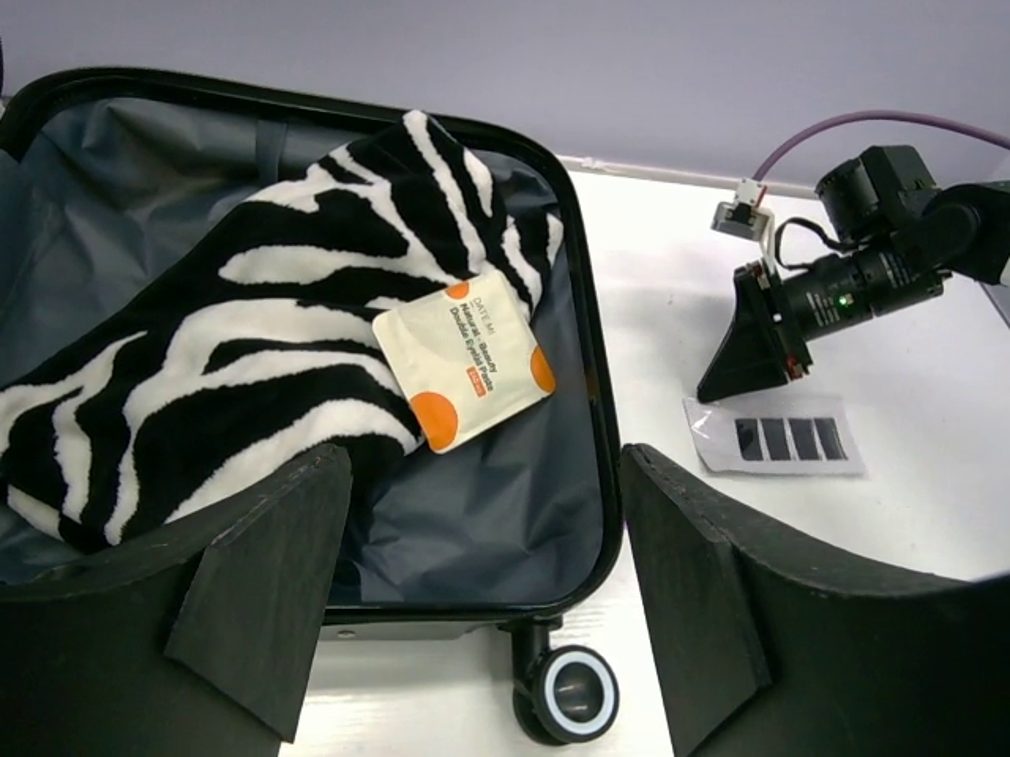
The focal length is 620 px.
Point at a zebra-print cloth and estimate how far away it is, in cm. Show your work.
Pixel: (237, 331)
Edge pixels: (57, 536), (501, 192)
Span in pixels = sqrt((501 - 57)**2 + (536 - 192)**2) = 562 px
Physical span ~ 37.5 cm
Depth = focal length * physical span / span in pixels = 620 * 37.5 / 562 = 41.4 cm
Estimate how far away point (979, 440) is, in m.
0.617
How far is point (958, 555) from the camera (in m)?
0.537
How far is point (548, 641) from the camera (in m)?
0.393
